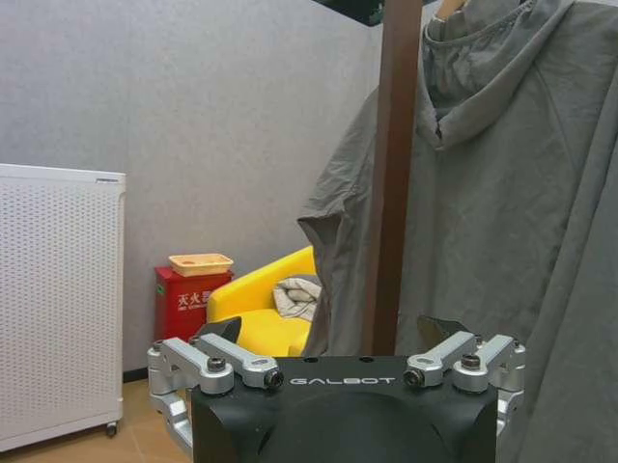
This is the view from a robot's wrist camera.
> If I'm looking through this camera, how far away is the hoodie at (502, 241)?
38 cm
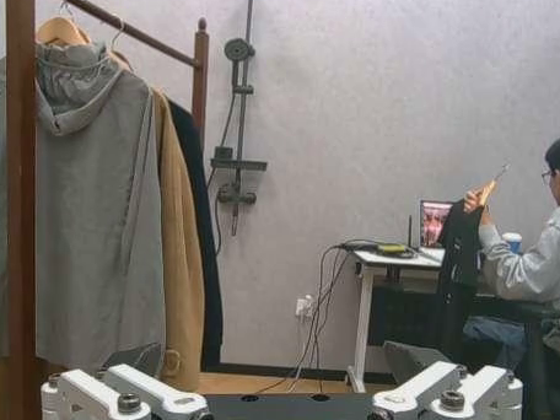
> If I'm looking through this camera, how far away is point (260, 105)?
245 cm
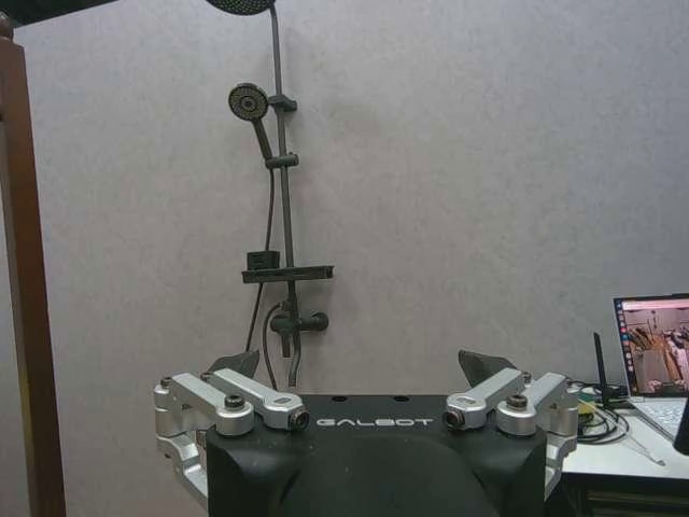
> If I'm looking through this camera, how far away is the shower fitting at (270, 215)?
141 cm
